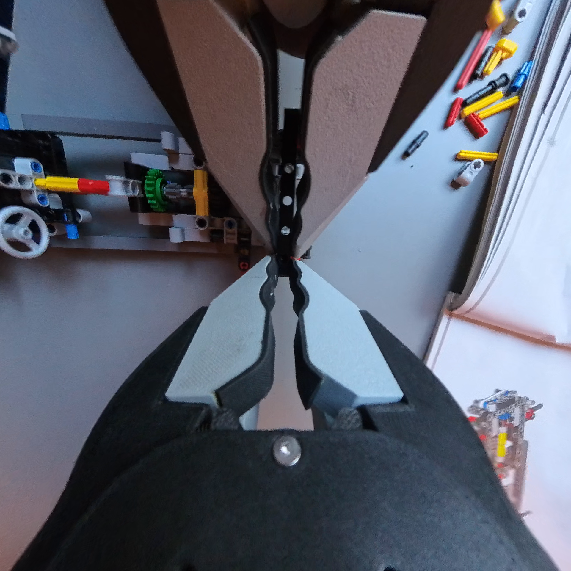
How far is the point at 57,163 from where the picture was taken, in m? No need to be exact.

0.14m

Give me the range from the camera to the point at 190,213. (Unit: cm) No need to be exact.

15cm

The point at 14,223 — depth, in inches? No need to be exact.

5in

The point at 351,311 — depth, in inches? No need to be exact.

4in

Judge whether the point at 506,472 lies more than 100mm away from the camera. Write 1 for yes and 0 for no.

1

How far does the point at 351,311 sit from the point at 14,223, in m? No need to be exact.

0.17m

